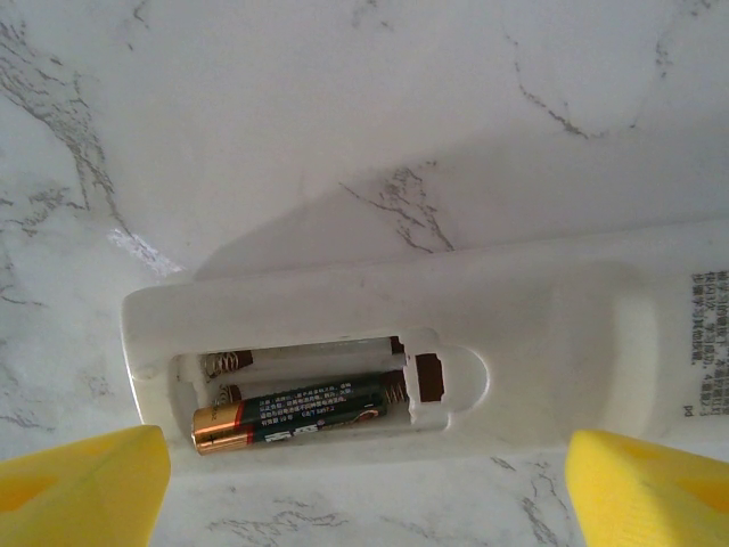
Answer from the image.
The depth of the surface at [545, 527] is 5.0 in.
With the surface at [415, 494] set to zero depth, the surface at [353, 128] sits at -0.9 in.
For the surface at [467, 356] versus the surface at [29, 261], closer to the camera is the surface at [467, 356].
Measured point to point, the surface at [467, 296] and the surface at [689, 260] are 1.7 in apart.
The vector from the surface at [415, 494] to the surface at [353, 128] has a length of 4.0 in.
